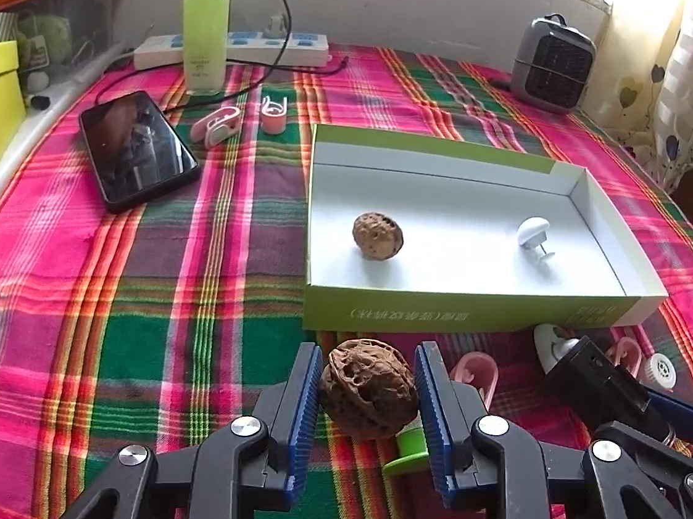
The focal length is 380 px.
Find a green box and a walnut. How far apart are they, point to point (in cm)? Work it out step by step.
Green box: at (466, 313), depth ≈ 18.4 cm
Walnut: at (378, 236), depth ≈ 20.7 cm
Gap in the image plane ≈ 5.9 cm
Depth gap = 20.7 − 18.4 = 2.3 cm
Total distance = √(gap in the image plane² + depth gap²) = √(5.9² + 2.3²) = 6.3 cm
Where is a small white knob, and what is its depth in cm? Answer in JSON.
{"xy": [532, 233], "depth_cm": 24.2}
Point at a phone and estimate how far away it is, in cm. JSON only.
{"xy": [136, 150], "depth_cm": 24.5}
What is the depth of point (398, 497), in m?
0.14
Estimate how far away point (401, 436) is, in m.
0.14
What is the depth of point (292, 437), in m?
0.08
